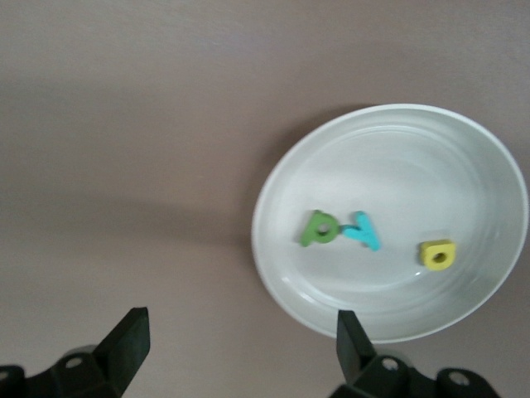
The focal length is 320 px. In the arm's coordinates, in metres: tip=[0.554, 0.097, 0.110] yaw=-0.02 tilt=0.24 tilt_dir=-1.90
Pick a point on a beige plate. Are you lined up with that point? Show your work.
Beige plate: pixel (397, 157)
Going straight down, the gripper lands at: (260, 238)
Gap right in the image ≈ 0.102 m
Gap up in the image ≈ 0.060 m
Image right, in the arm's axes = (cos(yaw), sin(yaw)) = (cos(-0.02), sin(-0.02)) = (1.000, -0.020)
Image up, in the arm's axes = (-sin(yaw), cos(yaw)) = (0.020, 1.000)
Move = gap right * image right + gap up * image up = 0.102 * (1.000, -0.020) + 0.060 * (0.020, 1.000) = (0.103, 0.058) m
Goal = tip + move = (0.554, 0.097) + (0.103, 0.058) = (0.657, 0.155) m
Distance to move = sqrt(0.103^2 + 0.058^2) = 0.118 m
Lined up (within 0.02 m)? 0.118 >= 0.02, so no
